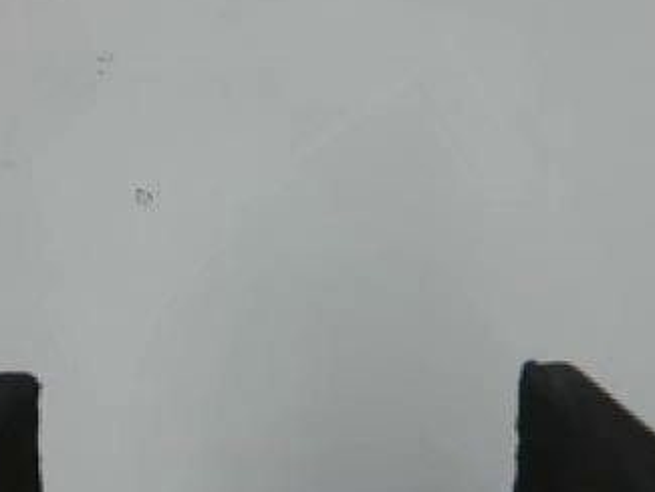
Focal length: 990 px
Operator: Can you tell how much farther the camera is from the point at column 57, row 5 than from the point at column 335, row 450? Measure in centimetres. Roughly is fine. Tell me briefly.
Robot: The point at column 57, row 5 is 12 cm farther back.
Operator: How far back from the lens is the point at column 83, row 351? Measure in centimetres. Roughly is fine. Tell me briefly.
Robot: Approximately 37 cm.
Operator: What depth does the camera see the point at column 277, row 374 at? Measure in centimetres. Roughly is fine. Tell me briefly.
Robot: Roughly 37 cm.
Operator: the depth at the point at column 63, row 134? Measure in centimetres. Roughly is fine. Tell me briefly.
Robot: Roughly 43 cm.
